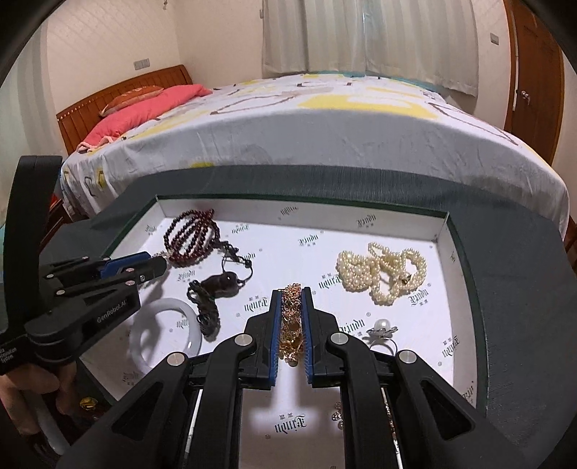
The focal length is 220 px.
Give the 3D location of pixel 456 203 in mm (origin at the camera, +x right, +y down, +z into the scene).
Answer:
(224, -52, 236)

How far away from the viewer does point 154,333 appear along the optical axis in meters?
0.145

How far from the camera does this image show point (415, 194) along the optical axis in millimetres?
256

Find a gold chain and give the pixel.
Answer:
(291,321)

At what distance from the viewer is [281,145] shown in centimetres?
35.2

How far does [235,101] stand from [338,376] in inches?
29.69

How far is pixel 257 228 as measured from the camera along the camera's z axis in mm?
220

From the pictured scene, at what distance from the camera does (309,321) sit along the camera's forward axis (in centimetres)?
8.7

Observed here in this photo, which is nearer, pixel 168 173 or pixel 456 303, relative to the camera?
pixel 456 303

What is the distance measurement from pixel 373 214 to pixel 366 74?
5.282 feet

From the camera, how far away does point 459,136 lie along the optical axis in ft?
0.789

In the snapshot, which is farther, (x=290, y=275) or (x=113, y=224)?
(x=113, y=224)

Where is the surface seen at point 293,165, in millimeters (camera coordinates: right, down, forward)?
(4, -122, 341)

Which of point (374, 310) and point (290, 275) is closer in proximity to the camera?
point (374, 310)

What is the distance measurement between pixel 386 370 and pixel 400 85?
4.275ft

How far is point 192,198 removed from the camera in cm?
22.7

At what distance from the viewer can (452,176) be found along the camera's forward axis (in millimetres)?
276

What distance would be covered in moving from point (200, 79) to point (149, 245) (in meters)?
2.125

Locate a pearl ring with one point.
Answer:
[382,329]
